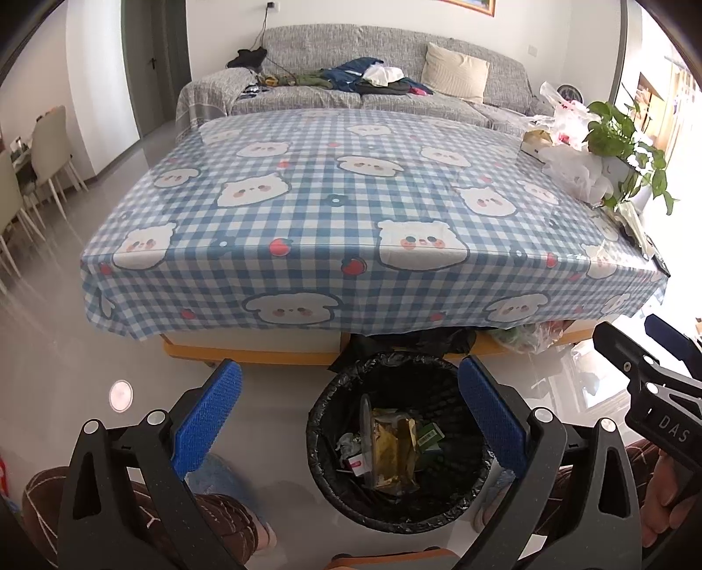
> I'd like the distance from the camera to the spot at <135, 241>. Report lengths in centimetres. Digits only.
26.9
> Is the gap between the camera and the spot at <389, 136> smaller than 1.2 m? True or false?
True
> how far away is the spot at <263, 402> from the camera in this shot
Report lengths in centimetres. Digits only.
60.0
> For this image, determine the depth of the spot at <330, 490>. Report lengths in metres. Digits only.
0.278
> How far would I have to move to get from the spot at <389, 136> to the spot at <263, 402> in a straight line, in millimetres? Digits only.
674
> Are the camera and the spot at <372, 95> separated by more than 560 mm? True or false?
True
